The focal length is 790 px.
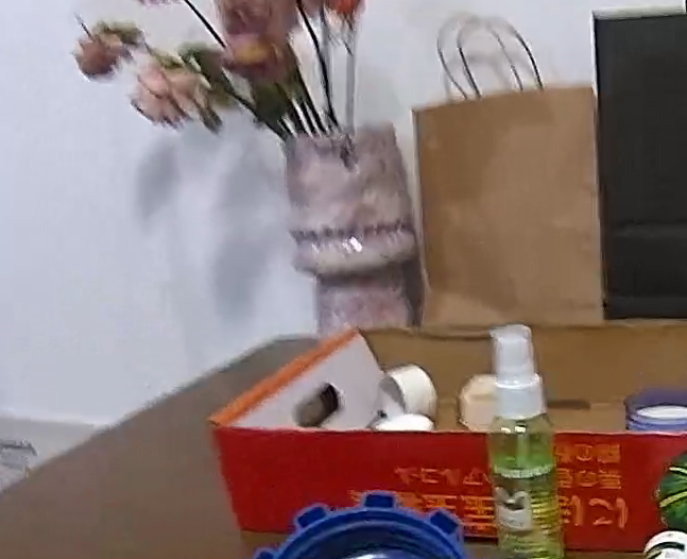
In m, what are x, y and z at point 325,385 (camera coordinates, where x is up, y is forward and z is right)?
(-0.078, 0.588, -0.014)

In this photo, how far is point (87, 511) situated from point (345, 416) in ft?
0.689

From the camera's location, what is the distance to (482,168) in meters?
0.801

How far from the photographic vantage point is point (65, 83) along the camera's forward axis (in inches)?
45.19

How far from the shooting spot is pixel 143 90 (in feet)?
2.565

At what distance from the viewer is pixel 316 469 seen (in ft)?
1.446

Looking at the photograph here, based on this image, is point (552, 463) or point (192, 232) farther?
point (192, 232)

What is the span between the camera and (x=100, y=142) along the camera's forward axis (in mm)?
1134

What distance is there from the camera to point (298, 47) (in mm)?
846

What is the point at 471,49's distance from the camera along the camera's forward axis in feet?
2.743

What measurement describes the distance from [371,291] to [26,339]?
30.02 inches

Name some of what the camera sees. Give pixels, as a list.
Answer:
- red box (367,474)

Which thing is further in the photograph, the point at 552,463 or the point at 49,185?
the point at 49,185

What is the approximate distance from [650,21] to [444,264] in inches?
13.28

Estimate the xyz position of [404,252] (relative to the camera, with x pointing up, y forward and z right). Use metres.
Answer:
(0.029, 0.844, 0.064)

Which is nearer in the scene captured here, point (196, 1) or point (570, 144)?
point (570, 144)

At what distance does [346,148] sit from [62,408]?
78.8 cm

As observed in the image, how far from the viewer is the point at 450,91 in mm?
858
